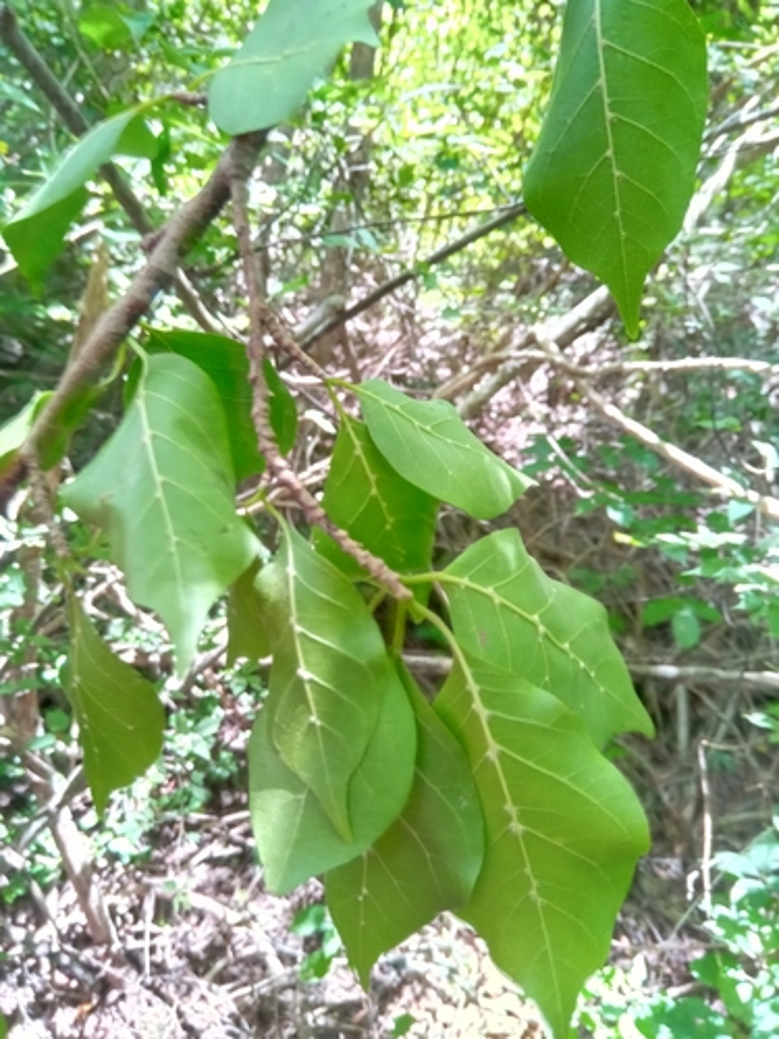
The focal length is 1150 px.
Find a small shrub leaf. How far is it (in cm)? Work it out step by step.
Pixel: (320, 672)
Edge pixels: (291, 530), (345, 838)
Size in pixels = sqrt((345 - 291)^2 + (838 - 530)^2) = 313 px
Real size ≈ 11.1 cm
Depth = focal length * real size / size in pixels = 1150 * 11.1 / 313 = 40.8 cm
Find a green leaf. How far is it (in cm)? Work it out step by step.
Pixel: (171, 499)
Edge pixels: (158, 358), (183, 665)
Size in pixels = sqrt((183 - 158)^2 + (665 - 358)^2) = 308 px
Real size ≈ 10.0 cm
Depth = focal length * real size / size in pixels = 1150 * 10.0 / 308 = 37.3 cm
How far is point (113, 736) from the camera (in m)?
0.466
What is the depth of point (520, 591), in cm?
44.8
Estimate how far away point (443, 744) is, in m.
0.422
